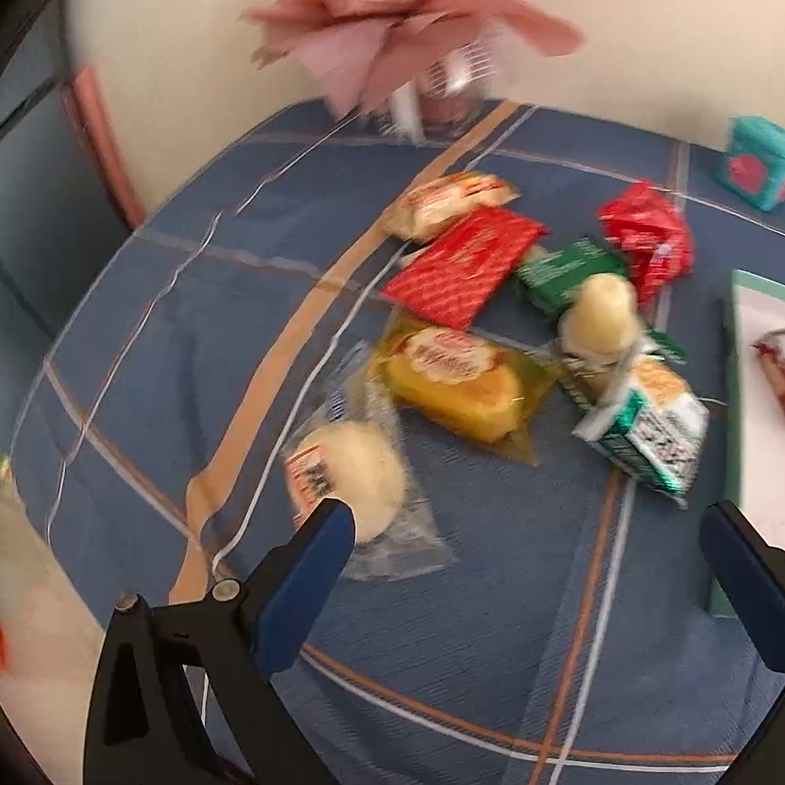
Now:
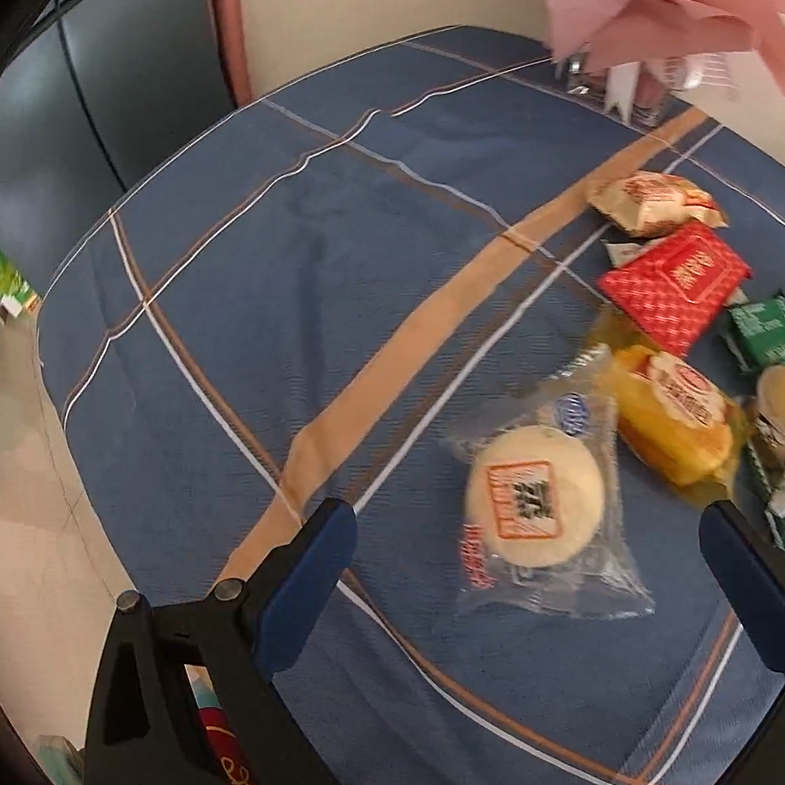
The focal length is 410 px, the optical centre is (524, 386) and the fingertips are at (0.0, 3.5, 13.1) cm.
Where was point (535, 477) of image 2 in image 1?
[314, 460]
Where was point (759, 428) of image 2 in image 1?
[569, 365]
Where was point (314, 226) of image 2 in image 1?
[185, 327]
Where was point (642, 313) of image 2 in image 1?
[423, 304]
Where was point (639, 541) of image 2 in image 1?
[460, 501]
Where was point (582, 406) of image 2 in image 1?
[342, 395]
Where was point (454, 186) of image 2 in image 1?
[280, 256]
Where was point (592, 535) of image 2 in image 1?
[394, 502]
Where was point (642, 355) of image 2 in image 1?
[403, 338]
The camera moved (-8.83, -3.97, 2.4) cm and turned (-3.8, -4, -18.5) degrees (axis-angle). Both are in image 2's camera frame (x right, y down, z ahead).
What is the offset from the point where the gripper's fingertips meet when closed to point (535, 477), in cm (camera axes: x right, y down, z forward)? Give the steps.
Same point in image 1: (314, 460)
Lens distortion: too large to triangulate
Depth by eye ≈ 14.5 cm
Right of the camera = (x - centre x) * depth / focal length = (535 - 524) * 14.5 / 410 = 0.4 cm
Down from the camera = (y - centre y) * depth / focal length = (477 - 386) * 14.5 / 410 = 3.2 cm
From the fingertips = (right, down, depth) - fingertips = (0.4, 3.2, 14.5) - (0.0, 3.5, 13.1) = (0.4, -0.3, 1.4) cm
If I closed now, would that point be between the fingertips? maybe
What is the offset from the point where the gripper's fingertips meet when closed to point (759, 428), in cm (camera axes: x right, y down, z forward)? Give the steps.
Same point in image 1: (569, 365)
Lens distortion: too large to triangulate
Depth by eye ≈ 20.6 cm
Right of the camera ≈ 13.5 cm
Down from the camera ≈ 2.4 cm
From the fingertips = (right, down, depth) - fingertips = (13.5, 2.4, 20.6) - (0.0, 3.5, 13.1) = (13.5, -1.1, 7.5) cm
If I closed now, would that point be between the fingertips? no
